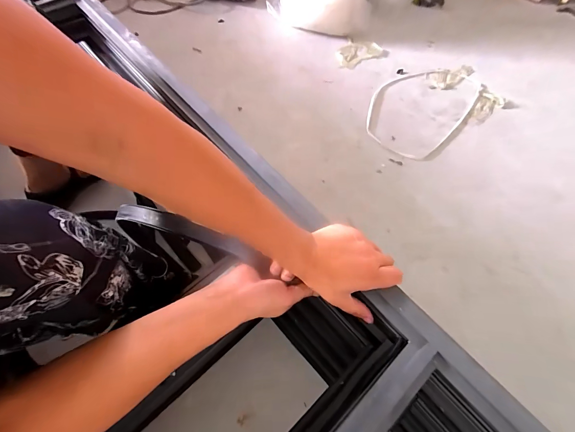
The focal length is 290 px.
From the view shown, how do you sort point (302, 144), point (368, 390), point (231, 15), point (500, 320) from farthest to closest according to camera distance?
point (231, 15), point (302, 144), point (500, 320), point (368, 390)

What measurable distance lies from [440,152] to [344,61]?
554 mm

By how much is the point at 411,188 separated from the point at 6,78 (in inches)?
36.59

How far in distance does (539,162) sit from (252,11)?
1334mm

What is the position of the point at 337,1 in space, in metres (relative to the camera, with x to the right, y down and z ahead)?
(0.195, -0.841, 1.142)

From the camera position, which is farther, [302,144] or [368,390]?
[302,144]

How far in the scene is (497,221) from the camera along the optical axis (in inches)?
34.51

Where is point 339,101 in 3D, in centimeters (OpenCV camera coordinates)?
(19.2, -42.5, 108.0)

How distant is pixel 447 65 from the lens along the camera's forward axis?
3.961 feet

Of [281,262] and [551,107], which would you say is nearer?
[281,262]

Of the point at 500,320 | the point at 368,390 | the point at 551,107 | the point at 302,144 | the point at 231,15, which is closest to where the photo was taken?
the point at 368,390

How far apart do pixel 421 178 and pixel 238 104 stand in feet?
2.23

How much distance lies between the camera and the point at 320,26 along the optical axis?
122.6 centimetres

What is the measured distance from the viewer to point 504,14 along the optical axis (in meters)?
1.45

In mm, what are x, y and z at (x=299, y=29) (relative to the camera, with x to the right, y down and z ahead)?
(54, -823, 1284)

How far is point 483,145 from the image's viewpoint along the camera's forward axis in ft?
3.35

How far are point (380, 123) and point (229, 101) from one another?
54.3cm

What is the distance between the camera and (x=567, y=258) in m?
0.82

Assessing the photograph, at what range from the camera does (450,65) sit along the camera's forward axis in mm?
1207

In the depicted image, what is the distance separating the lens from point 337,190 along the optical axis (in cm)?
90.1

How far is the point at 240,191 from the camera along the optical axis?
27.3cm

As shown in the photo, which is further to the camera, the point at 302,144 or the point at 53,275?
the point at 302,144

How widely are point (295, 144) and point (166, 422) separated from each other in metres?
0.82
